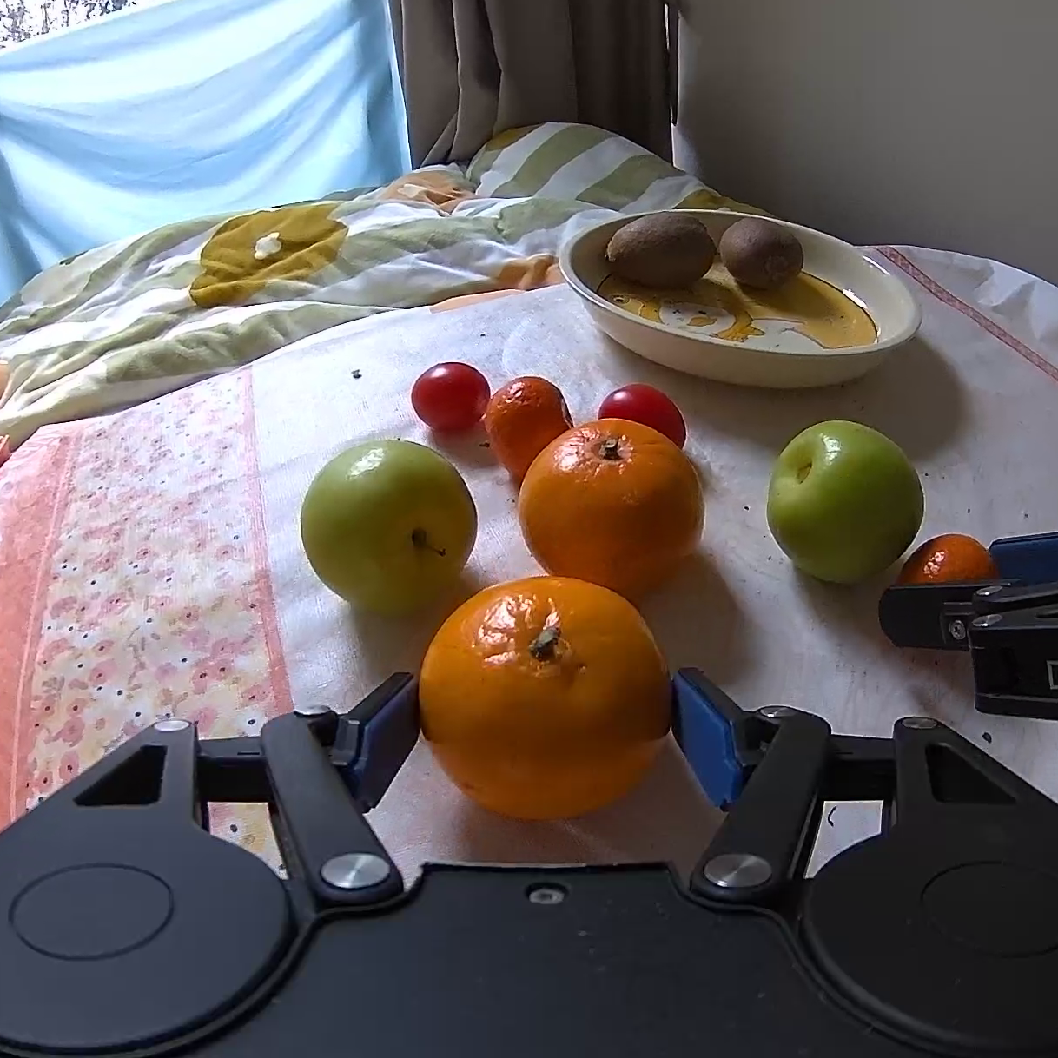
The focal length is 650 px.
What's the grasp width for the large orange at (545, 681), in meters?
around 0.05 meters
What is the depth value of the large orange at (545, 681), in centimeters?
around 13 centimeters
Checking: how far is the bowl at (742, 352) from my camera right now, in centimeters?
around 26 centimeters
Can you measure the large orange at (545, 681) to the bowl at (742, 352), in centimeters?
around 18 centimeters
